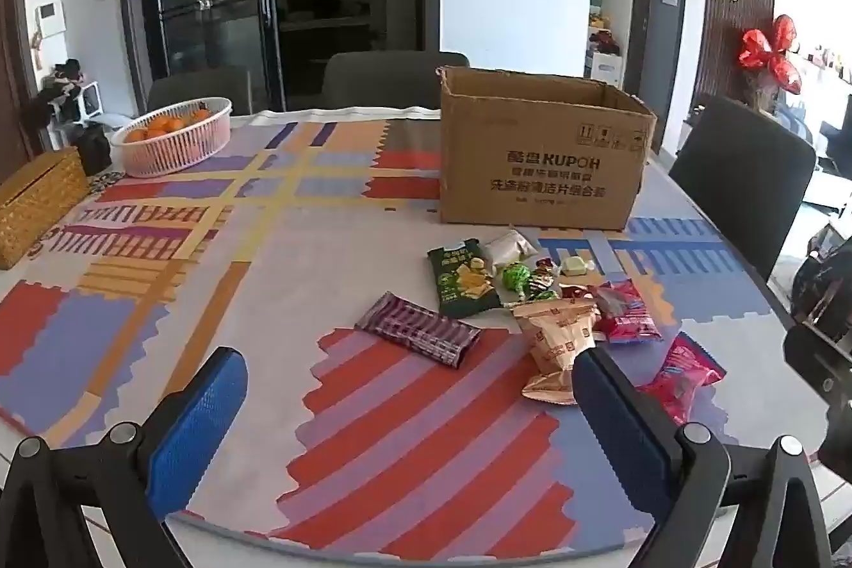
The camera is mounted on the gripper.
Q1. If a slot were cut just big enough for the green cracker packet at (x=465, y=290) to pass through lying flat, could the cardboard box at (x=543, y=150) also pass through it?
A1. no

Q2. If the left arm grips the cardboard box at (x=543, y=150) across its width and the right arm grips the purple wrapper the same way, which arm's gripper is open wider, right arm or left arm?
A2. left arm

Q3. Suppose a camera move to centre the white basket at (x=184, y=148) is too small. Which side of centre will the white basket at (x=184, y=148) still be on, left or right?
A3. left

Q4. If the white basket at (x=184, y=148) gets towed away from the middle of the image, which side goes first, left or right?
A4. left

